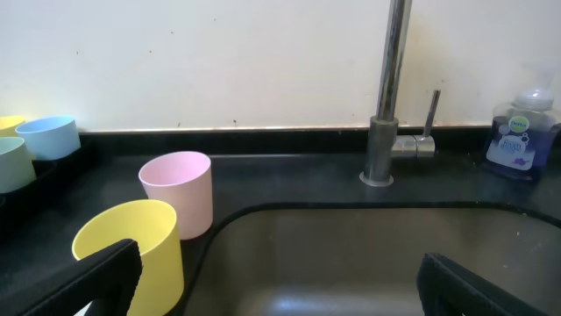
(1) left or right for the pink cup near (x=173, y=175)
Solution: Left.
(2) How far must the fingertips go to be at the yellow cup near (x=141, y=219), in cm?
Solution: About 21.4 centimeters.
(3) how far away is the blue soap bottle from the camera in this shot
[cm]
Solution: About 37.7 centimeters.
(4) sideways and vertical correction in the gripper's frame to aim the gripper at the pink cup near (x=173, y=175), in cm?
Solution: Left: 12.9 centimeters; down: 10.0 centimeters.
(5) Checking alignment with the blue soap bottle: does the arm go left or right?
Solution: Right.
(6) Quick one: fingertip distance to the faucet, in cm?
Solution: About 31.3 centimeters.
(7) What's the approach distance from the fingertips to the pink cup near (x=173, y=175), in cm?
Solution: About 21.8 centimeters.
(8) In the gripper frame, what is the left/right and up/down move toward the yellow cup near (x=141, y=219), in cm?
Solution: Left: 13.1 centimeters; down: 9.9 centimeters.
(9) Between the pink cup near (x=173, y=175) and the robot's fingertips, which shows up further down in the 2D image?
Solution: The robot's fingertips.
